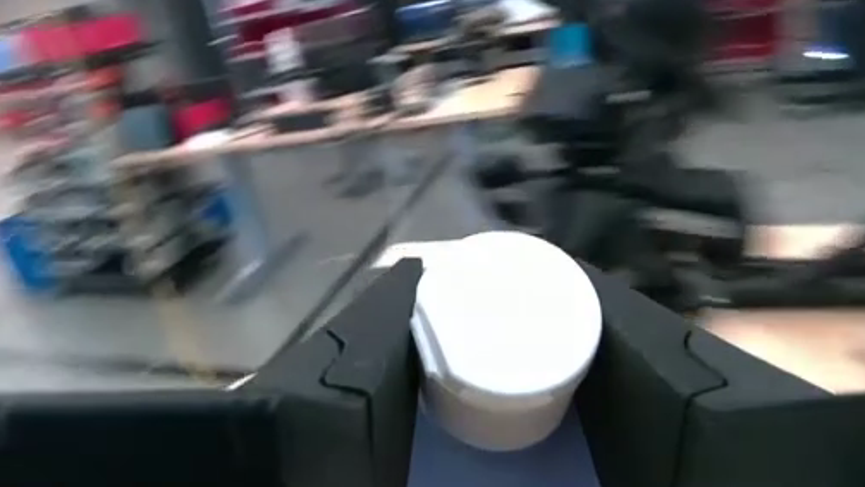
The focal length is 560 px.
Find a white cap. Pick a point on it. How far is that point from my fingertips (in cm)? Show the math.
Where the fingertips would meet: pixel (493, 288), depth ≈ 11.0 cm
White cap: pixel (501, 332), depth ≈ 7.9 cm
Forward = object depth - fingertip depth = 7.9 - 11.0 = -3.1 cm
Right of the fingertips ≈ -0.2 cm
Down from the fingertips ≈ 0.1 cm
Total distance = √(forward² + right² + down²) = √((-3.1)² + (-0.2)² + 0.1²) = 3.1 cm
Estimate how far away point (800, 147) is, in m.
3.089
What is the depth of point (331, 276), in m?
2.779
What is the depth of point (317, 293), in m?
2.634
